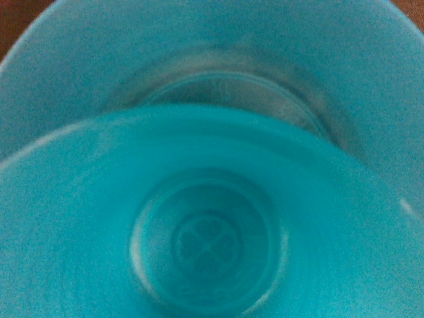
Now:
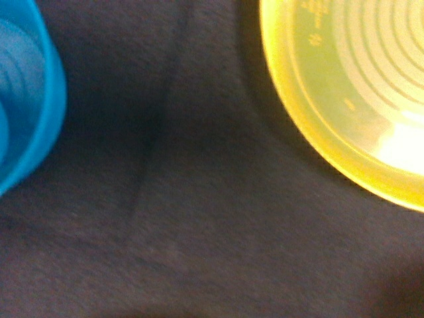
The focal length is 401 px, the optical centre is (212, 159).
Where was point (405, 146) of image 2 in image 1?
out of view
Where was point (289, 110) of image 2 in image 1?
out of view
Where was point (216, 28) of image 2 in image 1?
out of view
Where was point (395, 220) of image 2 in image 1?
out of view
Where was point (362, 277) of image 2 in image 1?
out of view
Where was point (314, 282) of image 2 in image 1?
out of view
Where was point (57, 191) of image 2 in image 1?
out of view
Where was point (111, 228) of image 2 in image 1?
out of view
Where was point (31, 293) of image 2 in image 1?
out of view
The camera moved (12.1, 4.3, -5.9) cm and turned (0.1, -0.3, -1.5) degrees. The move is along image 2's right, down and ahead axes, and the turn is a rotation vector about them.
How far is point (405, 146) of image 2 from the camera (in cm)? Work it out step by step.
Same point in image 1: out of view, so can't triangulate
Depth by eye ≈ 19.2 cm
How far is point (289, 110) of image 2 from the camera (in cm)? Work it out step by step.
Same point in image 1: out of view, so can't triangulate
Depth by eye ≈ 17.8 cm
